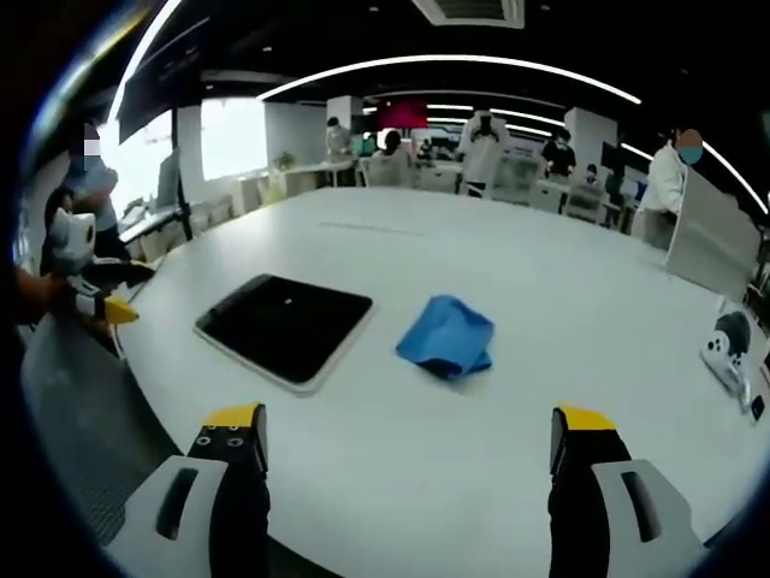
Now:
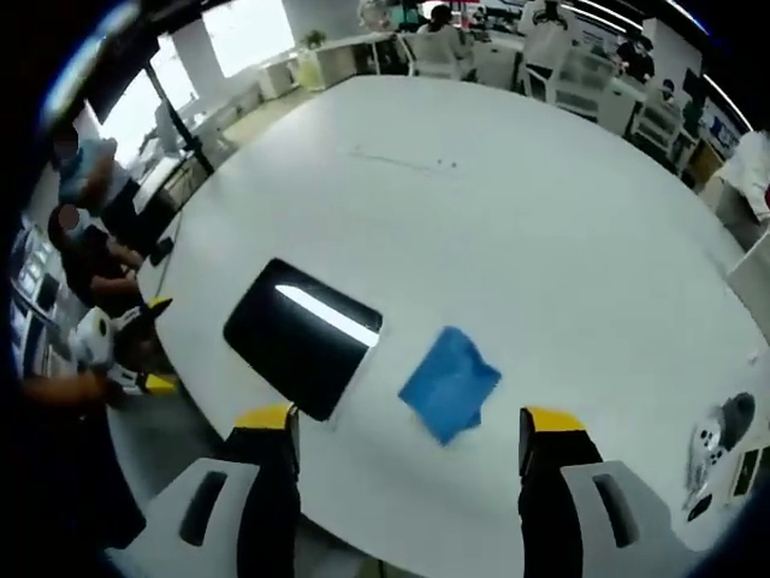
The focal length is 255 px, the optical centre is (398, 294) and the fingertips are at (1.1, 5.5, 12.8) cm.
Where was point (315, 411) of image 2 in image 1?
[298, 374]
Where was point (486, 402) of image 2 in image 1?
[490, 347]
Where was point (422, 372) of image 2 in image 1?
[417, 328]
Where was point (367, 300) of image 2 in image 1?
[356, 292]
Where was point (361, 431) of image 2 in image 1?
[353, 387]
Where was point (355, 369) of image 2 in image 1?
[346, 334]
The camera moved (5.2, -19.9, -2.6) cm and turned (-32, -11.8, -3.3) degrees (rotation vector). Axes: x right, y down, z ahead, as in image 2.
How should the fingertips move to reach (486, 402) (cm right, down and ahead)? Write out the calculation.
Match in image 1: (490, 347)
Lens distortion: large, but it mostly cancels out here
Corrected for the turn = (490, 347) rotated by (32, 11.8, 3.3) degrees = (562, 205)
Disparity in y = 205 - 402 = -197 px
Pixels from centre = 205 - 294 = -89 px
Depth = (focal length * move down - pixels from centre * move ahead) / disparity = (255 * (-19.9) - (-89) * (-2.6)) / (-197) = (-5074.5 - 231.4) / (-197) = -5305.9 / (-197) = 26.9 cm
Right of the camera: about 10.4 cm
Down from the camera: about 12.8 cm
Offset = (right, down, depth) - fingertips = (10.4, 12.8, 26.9) - (1.1, 5.5, 12.8) = (9.3, 7.3, 14.1) cm
Between the fingers? no
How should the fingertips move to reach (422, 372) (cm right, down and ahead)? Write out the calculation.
Match in image 1: (417, 328)
Lens distortion: small
Corrected for the turn = (417, 328) rotated by (32, 11.8, 3.3) degrees = (479, 179)
Disparity in y = 179 - 372 = -193 px
Pixels from centre = 179 - 294 = -115 px
Depth = (focal length * move down - pixels from centre * move ahead) / disparity = (255 * (-19.9) - (-115) * (-2.6)) / (-193) = (-5074.5 - 299) / (-193) = -5373.5 / (-193) = 27.8 cm
Right of the camera: about 2.7 cm
Down from the camera: about 8.8 cm
Offset = (right, down, depth) - fingertips = (2.7, 8.8, 27.8) - (1.1, 5.5, 12.8) = (1.6, 3.3, 15.0) cm
Between the fingers? no
